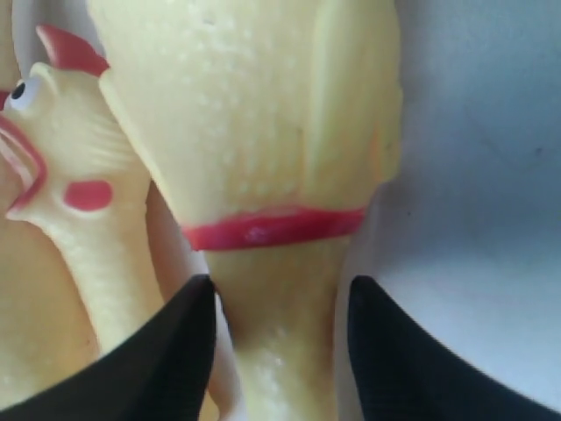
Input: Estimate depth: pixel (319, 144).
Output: 9.4 cm
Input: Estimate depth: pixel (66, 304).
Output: 15.6 cm
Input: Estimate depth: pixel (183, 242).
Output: 18.0 cm
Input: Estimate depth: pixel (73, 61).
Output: 16.5 cm
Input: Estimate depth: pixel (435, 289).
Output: 13.5 cm
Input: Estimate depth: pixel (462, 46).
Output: 12.9 cm
